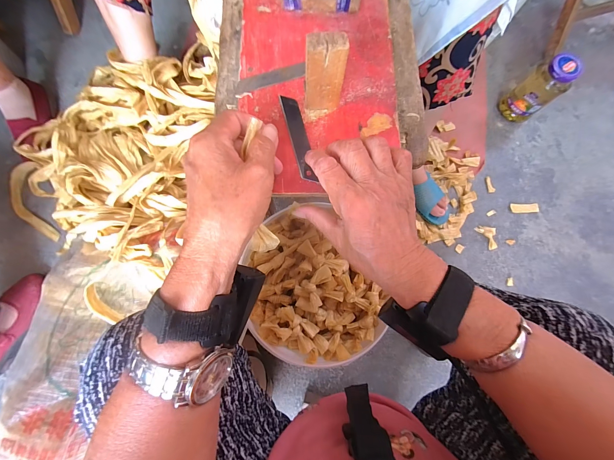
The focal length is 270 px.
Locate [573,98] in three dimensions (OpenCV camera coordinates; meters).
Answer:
(0.828, -0.411, 0.828)

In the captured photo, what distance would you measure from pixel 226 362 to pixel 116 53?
2.594ft

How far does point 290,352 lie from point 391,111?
36.9cm

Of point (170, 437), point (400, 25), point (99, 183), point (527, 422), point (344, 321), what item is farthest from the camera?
point (99, 183)

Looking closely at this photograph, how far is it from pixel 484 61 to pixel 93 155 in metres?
1.141

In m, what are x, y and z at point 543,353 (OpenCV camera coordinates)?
(0.167, 0.088, 0.188)

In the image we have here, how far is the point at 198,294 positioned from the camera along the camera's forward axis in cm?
16.8

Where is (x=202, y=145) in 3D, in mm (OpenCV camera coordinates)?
(-71, -58, 182)

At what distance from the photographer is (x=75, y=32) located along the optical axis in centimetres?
86.1

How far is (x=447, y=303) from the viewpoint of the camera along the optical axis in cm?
20.2

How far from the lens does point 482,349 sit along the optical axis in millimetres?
197

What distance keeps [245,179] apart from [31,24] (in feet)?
4.109

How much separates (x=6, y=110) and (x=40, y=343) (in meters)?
0.610

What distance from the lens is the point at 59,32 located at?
0.884 metres

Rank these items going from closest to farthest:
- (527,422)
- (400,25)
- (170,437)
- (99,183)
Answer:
(170,437) < (527,422) < (400,25) < (99,183)

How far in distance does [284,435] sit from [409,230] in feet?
0.894

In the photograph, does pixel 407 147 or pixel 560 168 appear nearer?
pixel 407 147

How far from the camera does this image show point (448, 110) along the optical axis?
78.4 cm

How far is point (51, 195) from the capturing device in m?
0.684

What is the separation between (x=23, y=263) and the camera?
0.685 meters

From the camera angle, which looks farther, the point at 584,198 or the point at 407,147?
the point at 584,198

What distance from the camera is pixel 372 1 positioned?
0.311m
